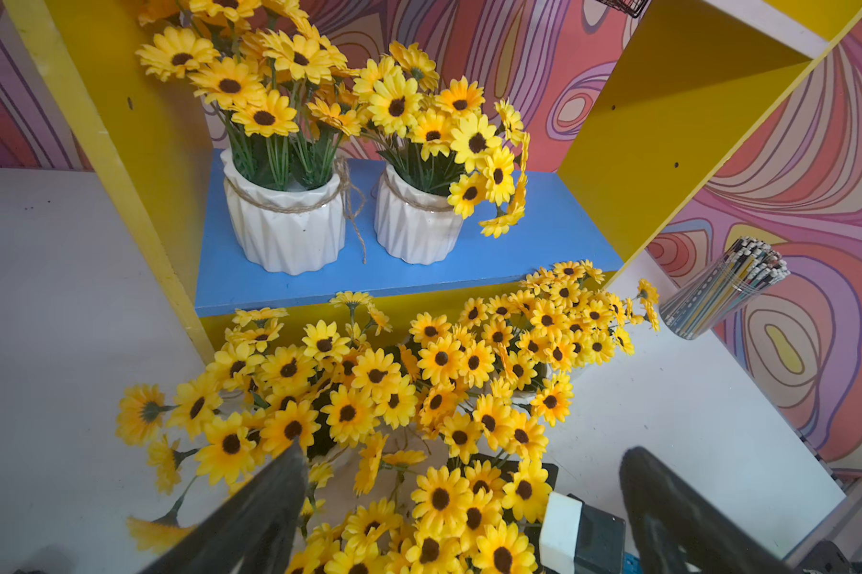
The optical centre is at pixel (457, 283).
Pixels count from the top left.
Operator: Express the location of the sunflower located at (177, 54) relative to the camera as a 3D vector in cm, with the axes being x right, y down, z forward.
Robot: (-16.3, -12.2, 18.3)
